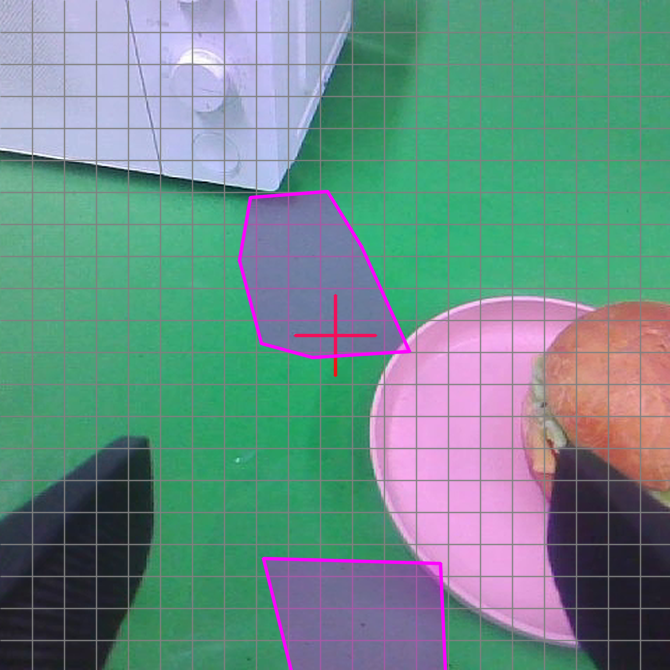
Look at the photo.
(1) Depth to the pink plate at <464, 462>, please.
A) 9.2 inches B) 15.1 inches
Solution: B) 15.1 inches
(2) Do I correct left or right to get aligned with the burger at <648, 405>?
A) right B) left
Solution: A) right
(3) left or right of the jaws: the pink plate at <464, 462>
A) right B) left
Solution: A) right
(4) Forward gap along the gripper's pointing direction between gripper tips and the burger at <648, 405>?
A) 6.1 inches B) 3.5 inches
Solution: A) 6.1 inches
